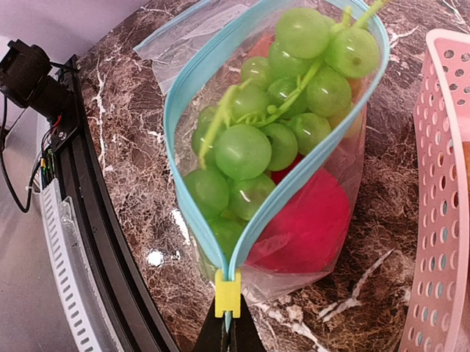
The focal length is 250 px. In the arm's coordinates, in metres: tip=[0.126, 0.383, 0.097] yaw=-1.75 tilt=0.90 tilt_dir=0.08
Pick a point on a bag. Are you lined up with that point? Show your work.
Bag: pixel (288, 246)
Going straight down, the gripper lands at: (266, 293)
Gap right in the image ~ 0.024 m
Gap up in the image ~ 0.025 m
Image right, in the arm's axes = (cos(yaw), sin(yaw)) = (cos(-1.75), sin(-1.75)) = (-0.178, -0.984)
Image up, in the arm's axes = (-sin(yaw), cos(yaw)) = (0.984, -0.178)
Move = gap right * image right + gap up * image up = 0.024 * (-0.178, -0.984) + 0.025 * (0.984, -0.178) = (0.020, -0.028) m
Target = tip + move = (0.126, 0.383) + (0.020, -0.028) = (0.146, 0.355) m
Length of the move = sqrt(0.020**2 + (-0.028)**2) = 0.034 m
Lined up (within 0.02 m)? 0.034 >= 0.02, so no
